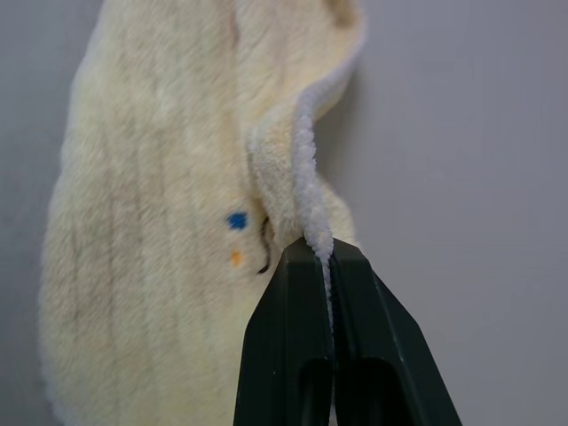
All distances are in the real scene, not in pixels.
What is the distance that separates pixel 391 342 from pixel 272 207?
0.169 feet

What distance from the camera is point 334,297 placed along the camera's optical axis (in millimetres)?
72

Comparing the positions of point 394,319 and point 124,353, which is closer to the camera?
point 394,319

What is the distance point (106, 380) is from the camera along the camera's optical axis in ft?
0.38

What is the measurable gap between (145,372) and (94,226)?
0.176 feet

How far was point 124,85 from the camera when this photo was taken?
13.9 centimetres

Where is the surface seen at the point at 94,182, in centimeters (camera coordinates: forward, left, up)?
(12.6, 6.7, 1.1)

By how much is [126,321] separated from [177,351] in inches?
0.81

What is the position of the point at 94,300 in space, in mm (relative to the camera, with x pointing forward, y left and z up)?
(118, 63, -30)

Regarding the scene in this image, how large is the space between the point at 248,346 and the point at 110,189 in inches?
3.57

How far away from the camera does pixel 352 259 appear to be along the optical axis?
76 mm

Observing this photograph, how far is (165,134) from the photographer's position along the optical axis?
0.451 feet

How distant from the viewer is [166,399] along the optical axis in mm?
121

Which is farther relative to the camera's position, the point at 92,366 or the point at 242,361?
the point at 92,366

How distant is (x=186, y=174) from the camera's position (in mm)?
136

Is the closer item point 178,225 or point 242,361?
point 242,361

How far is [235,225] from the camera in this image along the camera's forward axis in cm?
13.4

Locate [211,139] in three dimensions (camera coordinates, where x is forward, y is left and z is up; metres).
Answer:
(0.142, 0.028, 0.030)

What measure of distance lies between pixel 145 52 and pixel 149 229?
2.90 inches

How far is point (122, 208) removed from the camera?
0.416 ft

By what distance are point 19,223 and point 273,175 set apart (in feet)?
0.34
